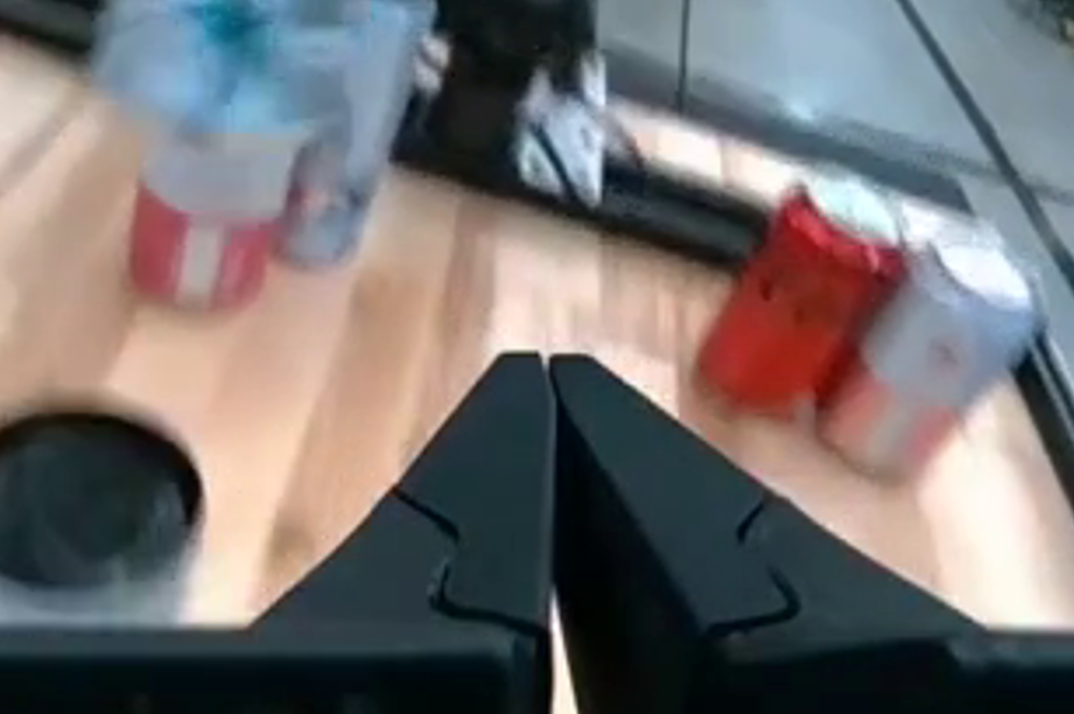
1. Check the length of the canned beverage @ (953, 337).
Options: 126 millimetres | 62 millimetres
126 millimetres
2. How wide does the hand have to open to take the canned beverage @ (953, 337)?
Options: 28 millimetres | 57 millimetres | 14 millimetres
57 millimetres
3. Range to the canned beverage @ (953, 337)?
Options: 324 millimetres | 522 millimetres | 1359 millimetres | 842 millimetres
522 millimetres
